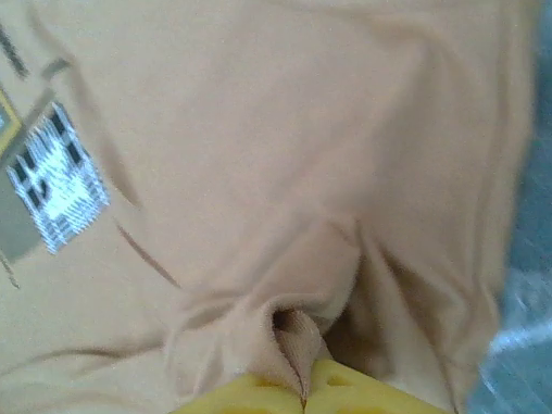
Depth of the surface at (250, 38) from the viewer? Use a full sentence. The surface at (250, 38) is at a depth of 15.7 centimetres.
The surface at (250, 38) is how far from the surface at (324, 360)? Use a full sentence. The straight-line distance between the surface at (324, 360) and the surface at (250, 38) is 11.8 centimetres.
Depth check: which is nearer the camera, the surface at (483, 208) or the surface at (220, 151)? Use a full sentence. Looking at the surface at (483, 208) and the surface at (220, 151), the camera sits closer to the surface at (483, 208).
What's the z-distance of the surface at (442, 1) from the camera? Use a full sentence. The depth of the surface at (442, 1) is 12.1 centimetres.
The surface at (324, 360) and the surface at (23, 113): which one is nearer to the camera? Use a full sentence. Of the surface at (324, 360) and the surface at (23, 113), the one in front from the camera's view is the surface at (324, 360).
